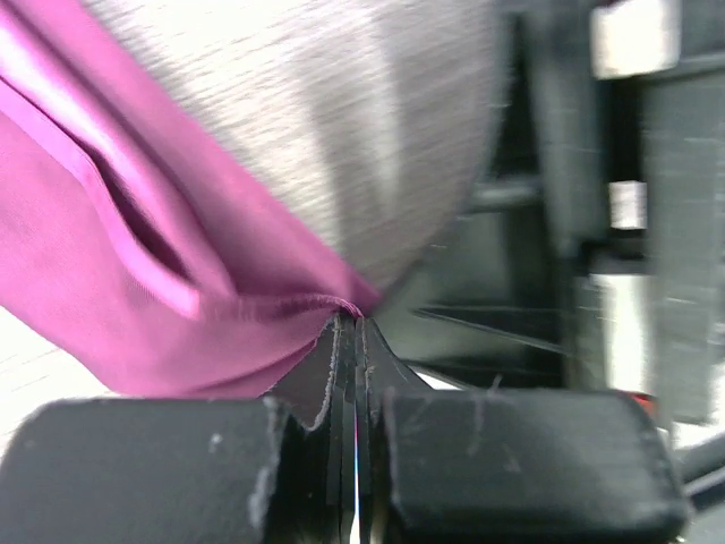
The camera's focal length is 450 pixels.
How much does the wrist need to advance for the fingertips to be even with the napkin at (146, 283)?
1.0 cm
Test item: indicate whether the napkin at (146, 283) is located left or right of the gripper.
left
